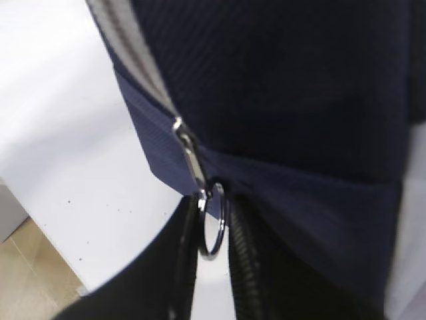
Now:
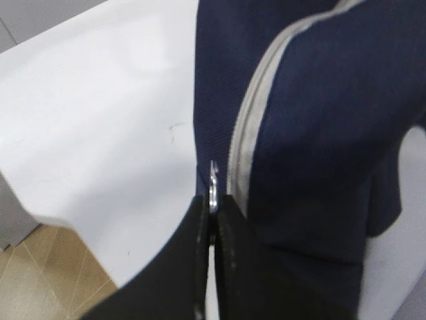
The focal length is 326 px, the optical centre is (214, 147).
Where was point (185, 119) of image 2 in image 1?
hidden
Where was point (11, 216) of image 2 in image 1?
out of view
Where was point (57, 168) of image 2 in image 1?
out of view
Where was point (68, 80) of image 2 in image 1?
[13, 28]
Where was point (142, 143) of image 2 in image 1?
[93, 80]
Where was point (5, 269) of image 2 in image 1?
out of view
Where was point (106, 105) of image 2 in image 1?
[53, 46]
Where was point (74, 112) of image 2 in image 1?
[16, 58]
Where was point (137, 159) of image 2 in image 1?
[86, 97]
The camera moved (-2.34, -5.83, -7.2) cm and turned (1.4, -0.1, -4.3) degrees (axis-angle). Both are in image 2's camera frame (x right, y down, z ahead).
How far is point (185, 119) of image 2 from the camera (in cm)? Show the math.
Same point in image 1: hidden, so can't triangulate
Depth ≈ 39.3 cm
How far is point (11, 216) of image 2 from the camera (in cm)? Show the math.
Same point in image 1: out of view, so can't triangulate
Depth ≈ 107.0 cm
